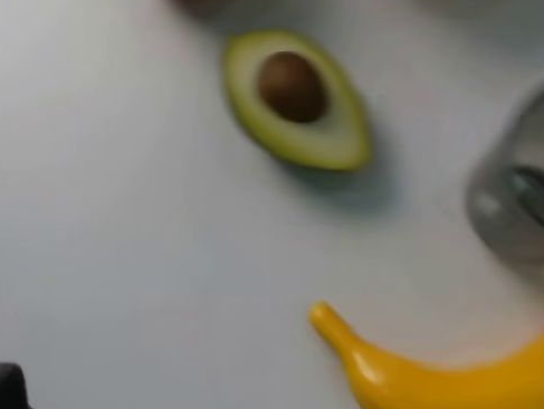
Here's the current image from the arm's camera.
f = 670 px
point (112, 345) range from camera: 34.6 cm.
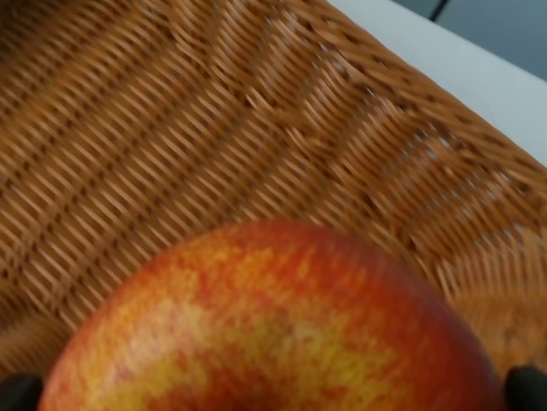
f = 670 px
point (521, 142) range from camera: 34.7 cm.
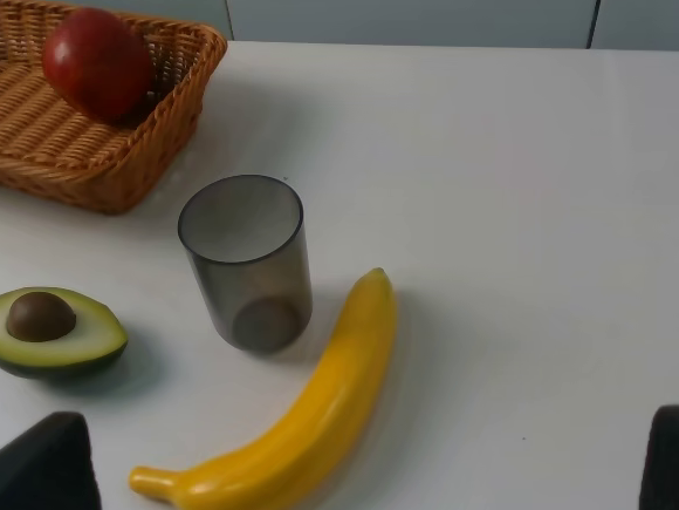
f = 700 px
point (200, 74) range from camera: 53.7 cm.
